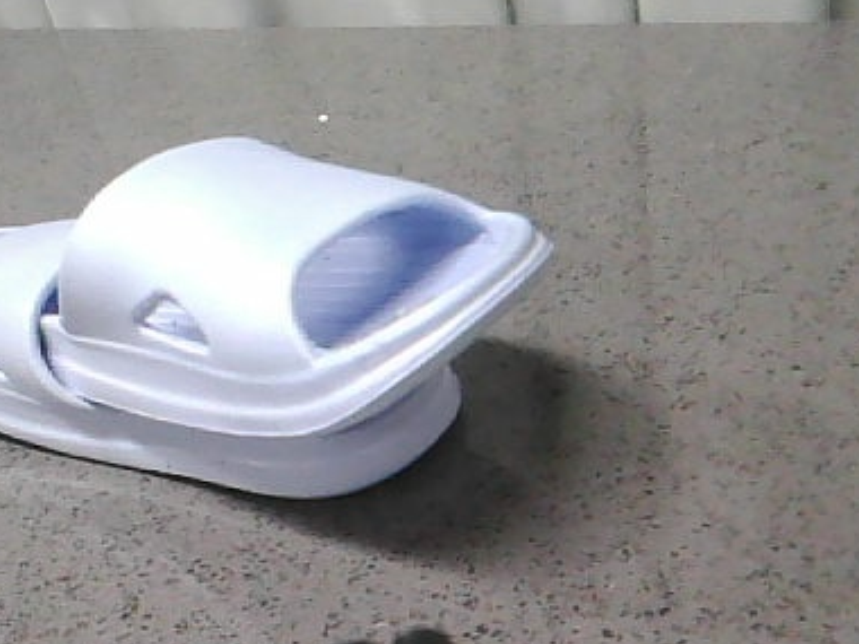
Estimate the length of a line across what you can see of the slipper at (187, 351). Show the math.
True span ≈ 10.8 cm
Endpoints: (156, 471), (242, 141)
Span in pixels = √((242 − 156)² + (471 − 141)²) = 341 px
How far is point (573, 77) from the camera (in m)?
0.550
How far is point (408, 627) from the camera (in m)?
0.290
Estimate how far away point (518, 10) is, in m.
0.625
